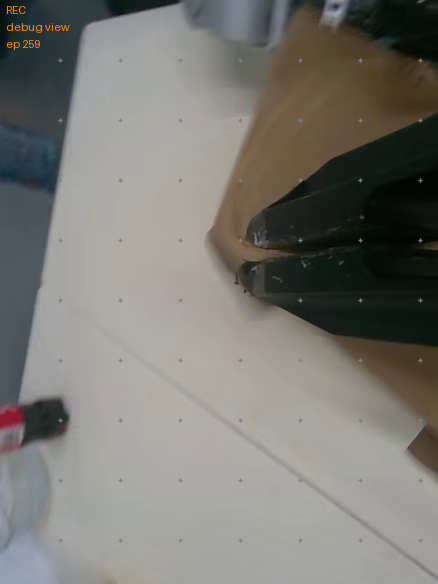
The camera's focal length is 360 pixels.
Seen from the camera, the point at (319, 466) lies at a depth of 0.277 metres.
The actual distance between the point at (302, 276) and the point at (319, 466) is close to 0.259 metres.
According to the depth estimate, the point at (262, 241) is 0.081 metres from the camera.
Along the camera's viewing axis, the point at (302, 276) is 0.066 metres out.
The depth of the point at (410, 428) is 0.237 metres.
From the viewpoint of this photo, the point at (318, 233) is 0.063 metres away.
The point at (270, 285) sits 0.076 metres from the camera.
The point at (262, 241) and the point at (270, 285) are 0.011 metres apart.
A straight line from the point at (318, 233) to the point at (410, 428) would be 0.228 metres long.
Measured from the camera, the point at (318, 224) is 0.063 metres away.
